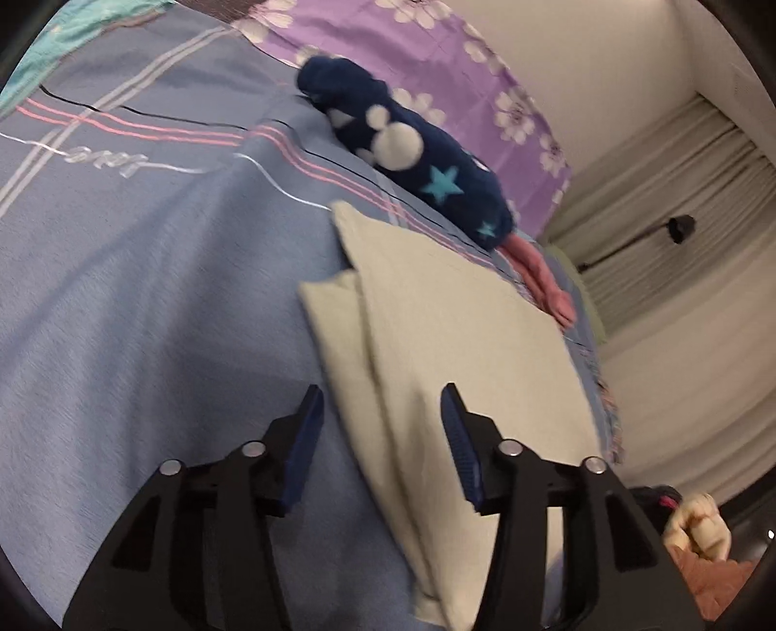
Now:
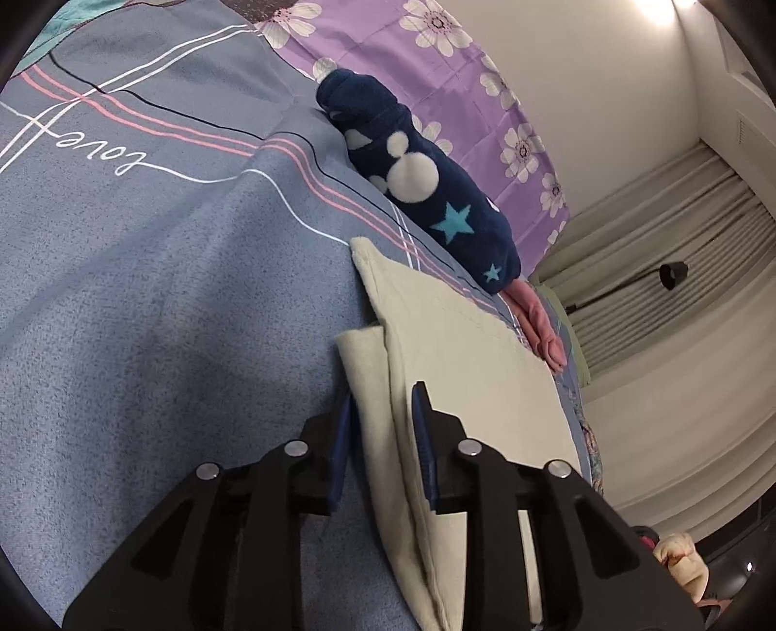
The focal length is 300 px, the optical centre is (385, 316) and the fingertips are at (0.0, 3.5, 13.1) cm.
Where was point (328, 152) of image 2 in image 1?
[310, 132]
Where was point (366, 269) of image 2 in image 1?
[345, 228]
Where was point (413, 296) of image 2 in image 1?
[399, 252]
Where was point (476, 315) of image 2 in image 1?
[471, 270]
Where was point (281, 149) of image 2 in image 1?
[263, 135]
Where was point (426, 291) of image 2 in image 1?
[413, 247]
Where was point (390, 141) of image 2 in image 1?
[369, 114]
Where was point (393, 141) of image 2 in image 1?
[372, 115]
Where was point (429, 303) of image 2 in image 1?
[417, 258]
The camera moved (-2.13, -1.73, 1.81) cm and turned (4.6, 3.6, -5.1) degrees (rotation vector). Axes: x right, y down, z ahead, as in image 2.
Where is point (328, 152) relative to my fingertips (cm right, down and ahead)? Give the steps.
In image 1: (310, 132)
Lens distortion: too large to triangulate
Estimated depth ≈ 22.3 cm
Right of the camera ≈ -4.8 cm
Down from the camera ≈ -13.9 cm
Offset = (right, down, depth) − fingertips = (-4.8, -13.9, 22.3) − (0.0, 3.5, 13.1) = (-4.8, -17.4, 9.2) cm
Would closing now pinch that exact spot? no
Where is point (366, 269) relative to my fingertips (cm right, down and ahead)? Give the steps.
In image 1: (345, 228)
Lens distortion: small
Without the rotation = (345, 228) rotated by (-4.6, -3.6, 5.1) degrees = (334, 249)
Shift in x = 334 − 366 = -32 px
Pixels from centre = 334 − 385 = -51 px
Depth = (focal length × move right − pixels from centre × move ahead) ÷ shift = (300 × (-2.13) − (-51) × 1.81) ÷ (-32) = (-639 − (-92.31)) ÷ (-32) = -546.69 ÷ (-32) = 17.1 cm
Right of the camera = (x − centre x) × depth ÷ focal length = (366 − 385) × 17.1 ÷ 300 = -1.1 cm
Down from the camera = (y − centre y) × depth ÷ focal length = (269 − 316) × 17.1 ÷ 300 = -2.7 cm
Offset = (right, down, depth) − fingertips = (-1.1, -2.7, 17.1) − (0.0, 3.5, 13.1) = (-1.1, -6.2, 4.0) cm
Would closing now pinch that exact spot? no
